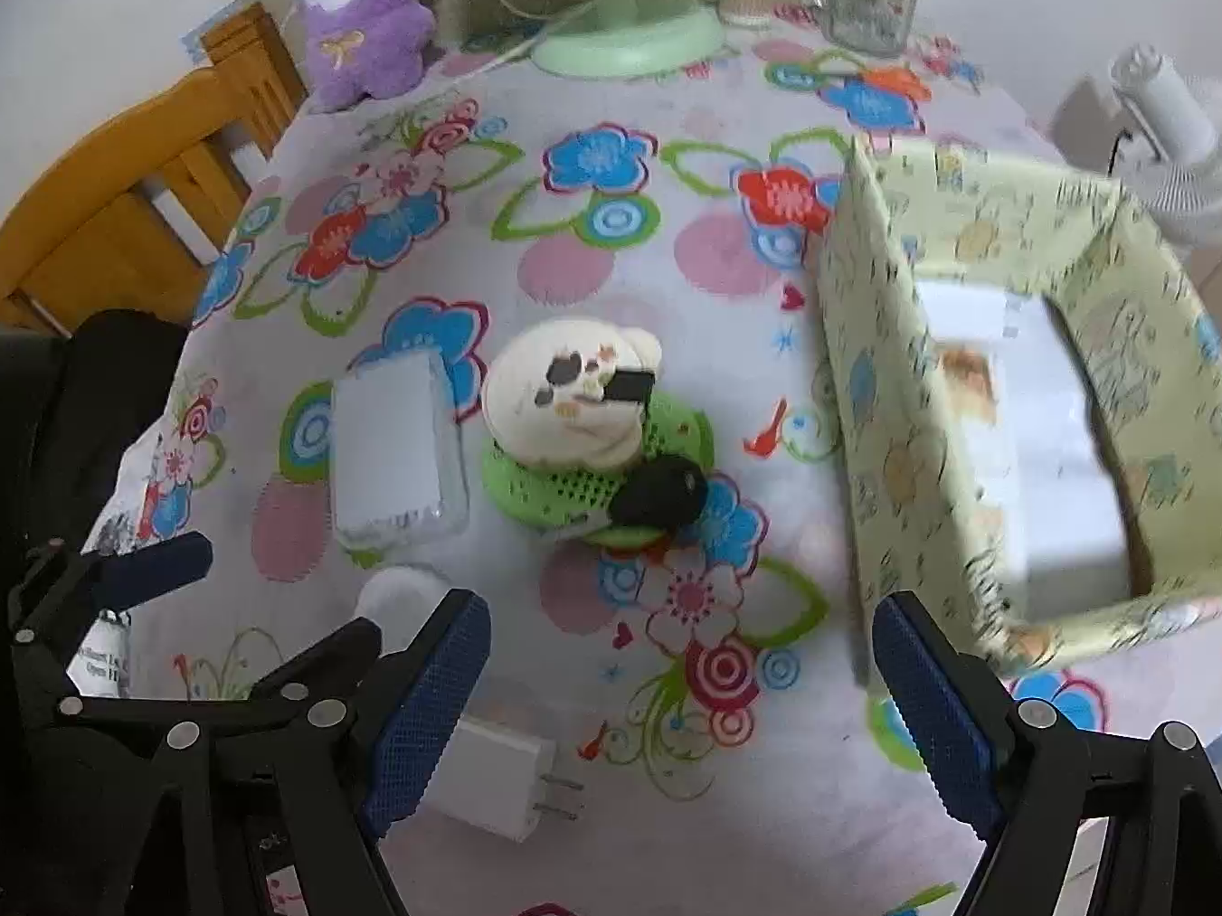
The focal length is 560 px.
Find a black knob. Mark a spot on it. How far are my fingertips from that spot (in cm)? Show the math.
Where the fingertips would meet: pixel (685, 602), depth ~ 12.9 cm
Black knob: pixel (662, 487), depth ~ 22.1 cm
Forward = object depth - fingertip depth = 22.1 - 12.9 = 9.2 cm
Right of the fingertips ~ -0.8 cm
Down from the fingertips ~ -2.1 cm
Straight-line distance = sqrt(forward**2 + right**2 + down**2) = sqrt(9.2**2 + (-0.8)**2 + (-2.1)**2) = 9.5 cm
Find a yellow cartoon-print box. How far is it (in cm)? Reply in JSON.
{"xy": [1037, 419], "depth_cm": 23.7}
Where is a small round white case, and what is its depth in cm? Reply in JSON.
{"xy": [395, 599], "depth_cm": 20.5}
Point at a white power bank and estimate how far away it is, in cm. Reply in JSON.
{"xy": [393, 453], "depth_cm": 21.3}
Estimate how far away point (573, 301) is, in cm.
27.9
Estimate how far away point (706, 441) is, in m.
0.245
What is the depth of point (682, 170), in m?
0.323
